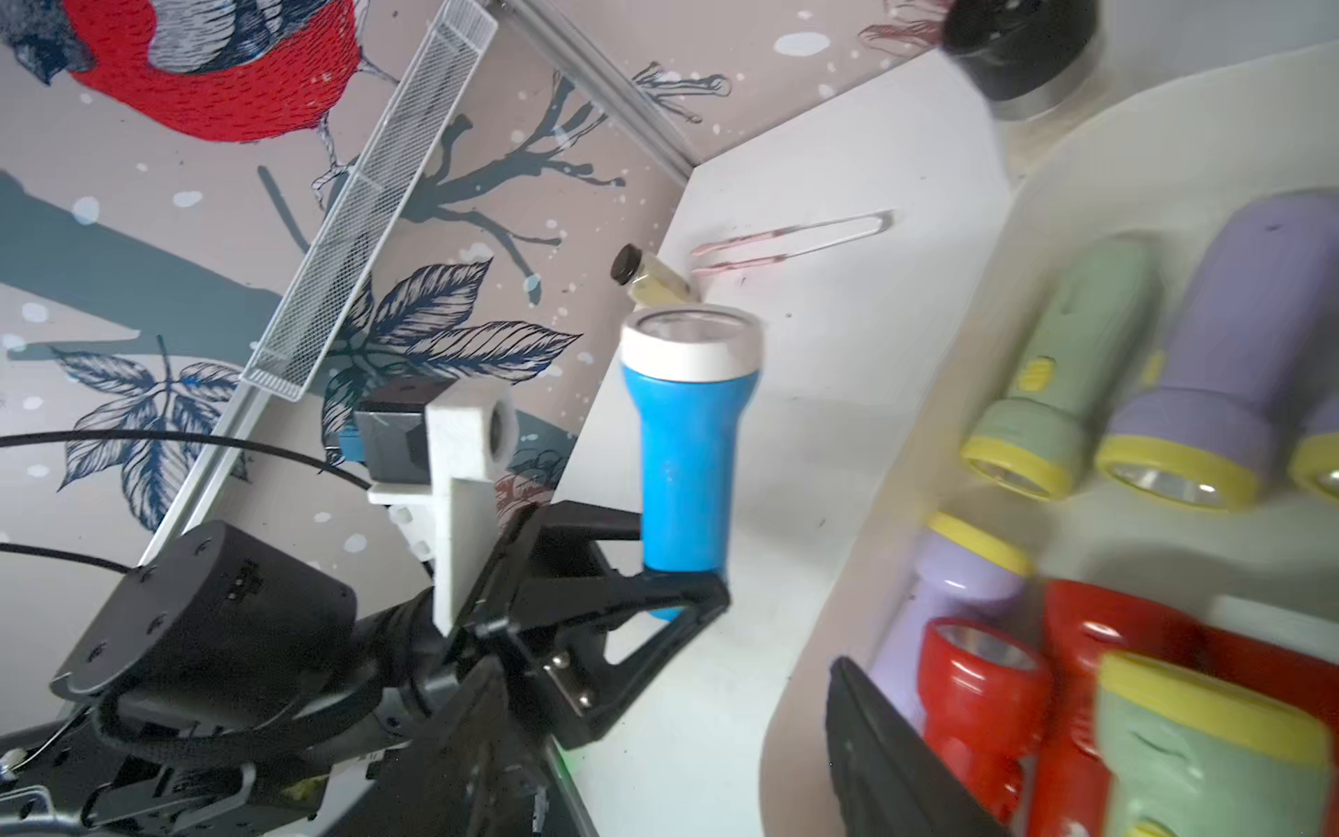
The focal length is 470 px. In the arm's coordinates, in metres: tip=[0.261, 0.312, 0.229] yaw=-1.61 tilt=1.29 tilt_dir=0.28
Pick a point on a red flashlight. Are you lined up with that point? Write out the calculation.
Red flashlight: at (983, 684)
Where the gripper would land, going straight down: (974, 755)
Error right in the image ≈ 0.014 m
Error up in the image ≈ 0.020 m
Image right, in the arm's axes = (cos(yaw), sin(yaw)) = (cos(-1.61), sin(-1.61)) = (-0.039, -0.999)
Image up, in the arm's axes = (-sin(yaw), cos(yaw)) = (0.999, -0.039)
Move = error right * image right + error up * image up = 0.014 * (-0.039, -0.999) + 0.020 * (0.999, -0.039) = (0.019, -0.015) m
Target = tip + move = (0.261, 0.312) + (0.019, -0.015) = (0.280, 0.297) m
Distance to move = sqrt(0.019^2 + (-0.015)^2) = 0.024 m
Lined up (within 0.02 m)? 0.024 >= 0.02, so no
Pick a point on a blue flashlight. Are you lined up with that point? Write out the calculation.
Blue flashlight: at (690, 350)
Where the gripper would land, going straight down: (974, 755)
Error right in the image ≈ 0.010 m, after correcting for the viewing angle (in raw pixels, the point is left of the landing spot)
Error up in the image ≈ 0.082 m
Image right, in the arm's axes = (cos(yaw), sin(yaw)) = (cos(-1.61), sin(-1.61)) = (-0.039, -0.999)
Image up, in the arm's axes = (-sin(yaw), cos(yaw)) = (0.999, -0.039)
Move = error right * image right + error up * image up = 0.010 * (-0.039, -0.999) + 0.082 * (0.999, -0.039) = (0.082, -0.013) m
Target = tip + move = (0.261, 0.312) + (0.082, -0.013) = (0.343, 0.299) m
Distance to move = sqrt(0.082^2 + (-0.013)^2) = 0.083 m
Lined up (within 0.02 m)? 0.083 >= 0.02, so no
